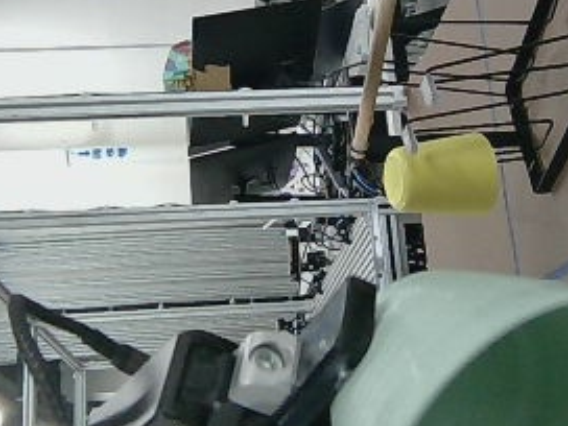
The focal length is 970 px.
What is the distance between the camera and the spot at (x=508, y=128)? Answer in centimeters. around 102.9 cm
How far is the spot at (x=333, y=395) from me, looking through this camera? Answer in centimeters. around 24.0 cm
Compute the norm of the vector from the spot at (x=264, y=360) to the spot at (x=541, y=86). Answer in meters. around 0.723 m
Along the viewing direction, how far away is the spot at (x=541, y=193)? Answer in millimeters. around 937 mm
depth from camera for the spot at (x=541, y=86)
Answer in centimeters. around 91.0 cm
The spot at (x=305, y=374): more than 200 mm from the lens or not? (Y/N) Y
